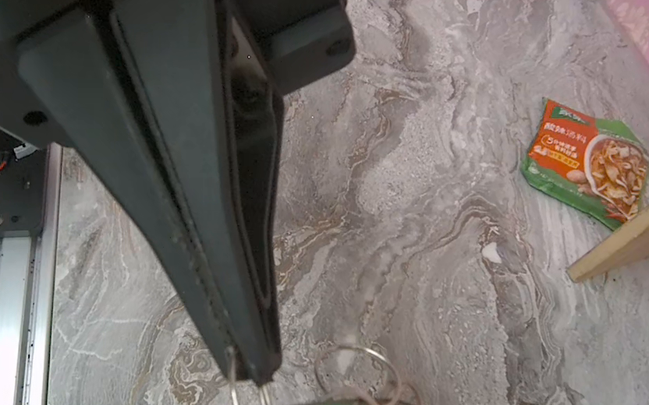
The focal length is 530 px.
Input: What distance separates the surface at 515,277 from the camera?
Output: 20.0 in
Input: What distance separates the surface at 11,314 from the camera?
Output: 14.3 in
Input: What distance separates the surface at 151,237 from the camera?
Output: 4.1 in
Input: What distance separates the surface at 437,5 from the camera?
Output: 28.1 in
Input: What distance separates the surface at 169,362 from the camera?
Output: 14.9 in
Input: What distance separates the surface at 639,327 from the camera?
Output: 20.2 in
